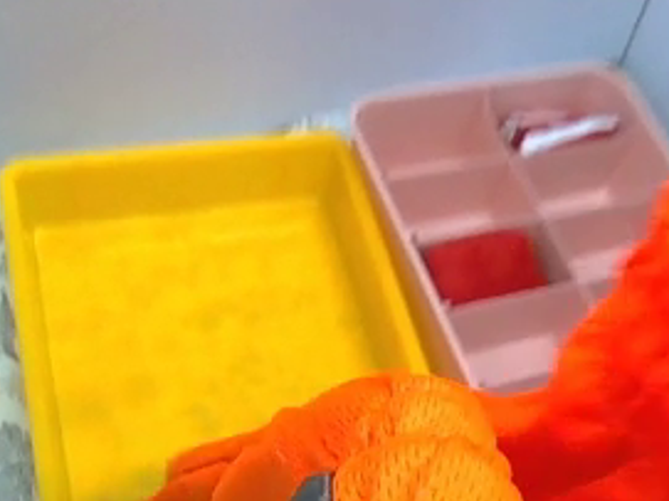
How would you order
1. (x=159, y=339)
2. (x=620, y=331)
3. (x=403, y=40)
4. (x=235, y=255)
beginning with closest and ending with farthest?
1. (x=620, y=331)
2. (x=159, y=339)
3. (x=235, y=255)
4. (x=403, y=40)

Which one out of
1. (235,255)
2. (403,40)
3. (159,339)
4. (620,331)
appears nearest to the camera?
(620,331)

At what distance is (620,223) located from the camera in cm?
75.6

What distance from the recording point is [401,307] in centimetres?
64.7

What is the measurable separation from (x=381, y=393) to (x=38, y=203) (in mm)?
605

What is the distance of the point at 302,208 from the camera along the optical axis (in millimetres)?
762

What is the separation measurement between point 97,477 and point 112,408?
0.051m

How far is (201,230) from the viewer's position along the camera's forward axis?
0.740 m

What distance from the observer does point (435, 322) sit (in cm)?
62.1

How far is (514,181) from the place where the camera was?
732mm

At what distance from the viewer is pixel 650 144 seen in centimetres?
75.6

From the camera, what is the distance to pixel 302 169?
74.3 cm

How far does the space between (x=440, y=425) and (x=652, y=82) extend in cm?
83.4

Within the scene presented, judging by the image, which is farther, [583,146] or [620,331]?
[583,146]

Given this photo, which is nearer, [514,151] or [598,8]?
[514,151]

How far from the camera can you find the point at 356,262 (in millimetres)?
703

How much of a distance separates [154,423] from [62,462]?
2.71 inches

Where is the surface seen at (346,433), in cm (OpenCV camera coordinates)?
(0.2, 2.5, 13.1)

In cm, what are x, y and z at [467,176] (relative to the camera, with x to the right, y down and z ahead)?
(10.1, -5.4, 73.9)

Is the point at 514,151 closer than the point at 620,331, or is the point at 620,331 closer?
the point at 620,331

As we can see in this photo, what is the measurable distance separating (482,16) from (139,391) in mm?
419

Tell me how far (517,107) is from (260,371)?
295 millimetres

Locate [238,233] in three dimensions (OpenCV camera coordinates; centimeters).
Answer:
(-7.2, -1.1, 74.2)
